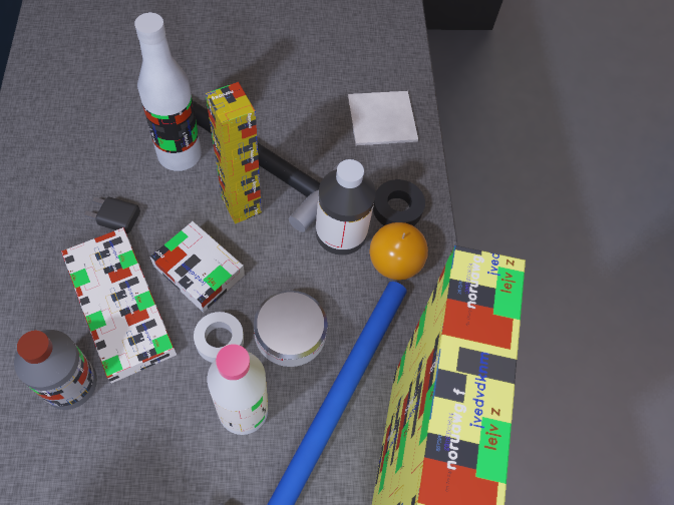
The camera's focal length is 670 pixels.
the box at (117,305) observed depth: 773 millimeters
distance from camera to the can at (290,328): 763 millimeters
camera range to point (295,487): 693 millimeters
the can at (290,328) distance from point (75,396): 244 millimeters
